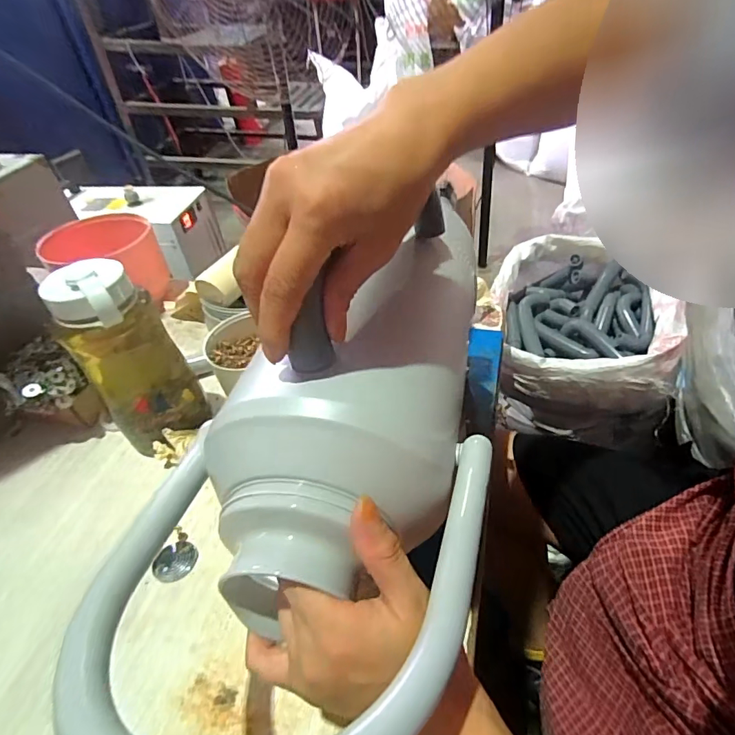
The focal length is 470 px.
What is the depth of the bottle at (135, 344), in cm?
46.2
